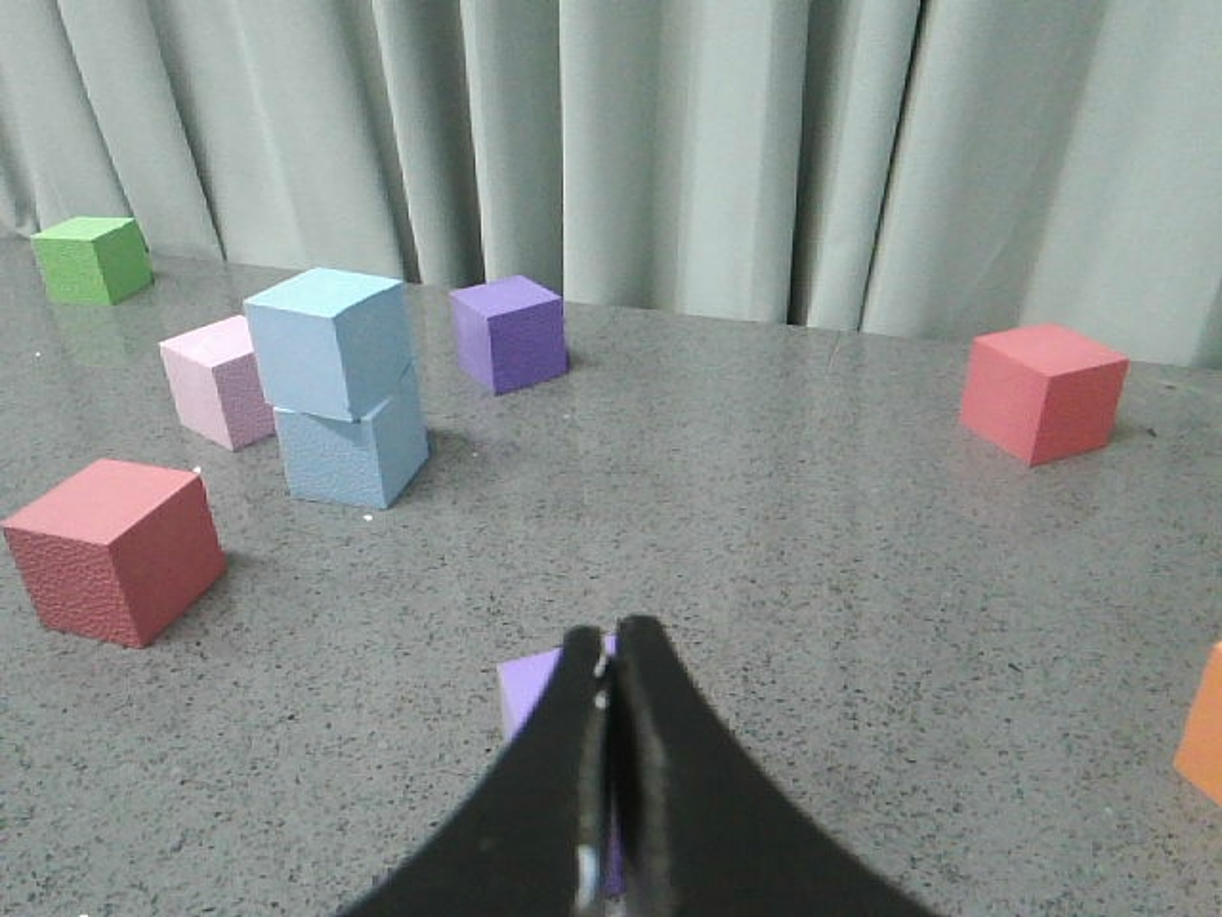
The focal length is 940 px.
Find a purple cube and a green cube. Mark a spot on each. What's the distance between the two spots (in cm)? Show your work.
Purple cube: pixel (506, 319), depth ≈ 64.0 cm
Green cube: pixel (90, 256), depth ≈ 80.6 cm
Difference across the image ≈ 37.7 cm
Depth difference = 80.6 − 64.0 = 16.6 cm
Distance = √(difference across the image² + depth difference²) = √(37.7² + 16.6²) = 41.2 cm
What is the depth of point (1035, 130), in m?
0.675
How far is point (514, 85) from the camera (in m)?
0.774
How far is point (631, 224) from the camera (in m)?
0.795
